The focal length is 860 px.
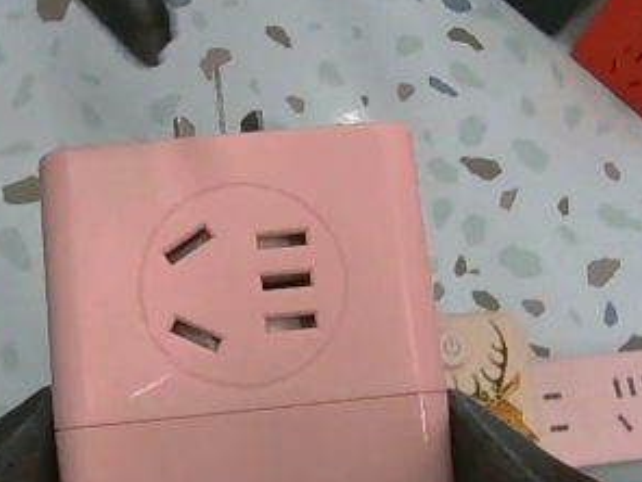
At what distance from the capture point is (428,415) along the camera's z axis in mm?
124

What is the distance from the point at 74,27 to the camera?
39.8cm

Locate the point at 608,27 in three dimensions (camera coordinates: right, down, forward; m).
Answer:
(0.137, -0.102, 0.427)

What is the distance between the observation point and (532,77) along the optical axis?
17.57 inches

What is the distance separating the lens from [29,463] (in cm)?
11.1

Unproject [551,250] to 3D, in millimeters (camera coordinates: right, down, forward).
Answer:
(107, 5, 406)

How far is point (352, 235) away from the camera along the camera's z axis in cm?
13.1

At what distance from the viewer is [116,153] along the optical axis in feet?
0.427

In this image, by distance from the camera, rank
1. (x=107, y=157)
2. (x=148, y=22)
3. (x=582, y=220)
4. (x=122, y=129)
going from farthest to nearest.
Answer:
(x=582, y=220), (x=122, y=129), (x=107, y=157), (x=148, y=22)

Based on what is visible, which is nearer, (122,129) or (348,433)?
(348,433)

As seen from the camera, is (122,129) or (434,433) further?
(122,129)

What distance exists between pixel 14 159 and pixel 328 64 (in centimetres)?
15.6

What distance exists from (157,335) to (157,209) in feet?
0.063

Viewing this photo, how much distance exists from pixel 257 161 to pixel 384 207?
21mm

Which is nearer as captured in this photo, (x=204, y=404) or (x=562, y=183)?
(x=204, y=404)

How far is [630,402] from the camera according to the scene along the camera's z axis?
346 millimetres

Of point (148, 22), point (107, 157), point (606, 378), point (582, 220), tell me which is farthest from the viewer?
point (582, 220)

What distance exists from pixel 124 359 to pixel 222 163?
0.109 feet

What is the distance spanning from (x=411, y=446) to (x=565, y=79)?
363 millimetres

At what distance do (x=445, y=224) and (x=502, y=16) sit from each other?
0.422 feet

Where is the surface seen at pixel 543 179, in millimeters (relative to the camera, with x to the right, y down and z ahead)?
(106, -29, 422)

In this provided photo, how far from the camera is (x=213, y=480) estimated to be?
0.389 ft

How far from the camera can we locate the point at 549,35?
0.458 meters
